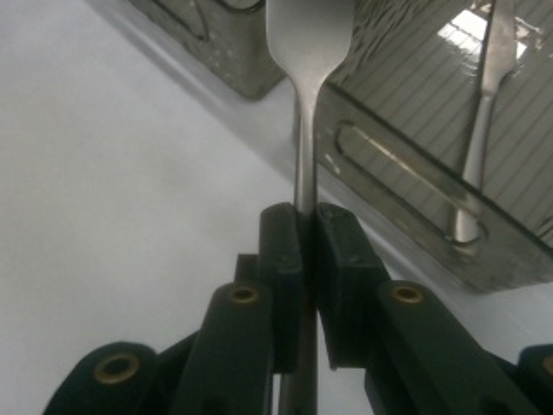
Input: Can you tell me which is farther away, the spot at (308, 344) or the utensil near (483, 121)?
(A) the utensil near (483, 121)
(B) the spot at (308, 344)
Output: A
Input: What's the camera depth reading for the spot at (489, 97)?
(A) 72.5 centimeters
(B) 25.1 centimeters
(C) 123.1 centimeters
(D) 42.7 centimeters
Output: B
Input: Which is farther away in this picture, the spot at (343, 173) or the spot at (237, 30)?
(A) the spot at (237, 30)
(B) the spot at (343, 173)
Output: B
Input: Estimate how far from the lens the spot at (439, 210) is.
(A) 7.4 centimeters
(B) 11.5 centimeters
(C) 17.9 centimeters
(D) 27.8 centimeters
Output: C
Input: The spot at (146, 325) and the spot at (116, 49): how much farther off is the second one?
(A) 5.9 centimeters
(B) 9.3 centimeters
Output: A
